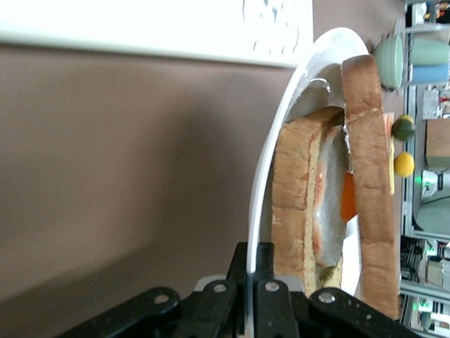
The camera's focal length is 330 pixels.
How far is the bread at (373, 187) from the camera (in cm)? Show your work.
Actual size ≈ 1.6 cm
Edges: (356, 189), (389, 186)
Apparent size = √((389 − 356)² + (189 − 186)²) = 33 px
Depth = focal length × actual size / apparent size = 330 × 1.6 / 33 = 16.0 cm
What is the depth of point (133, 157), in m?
0.185
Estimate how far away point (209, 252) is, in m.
0.245
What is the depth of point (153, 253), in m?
0.199
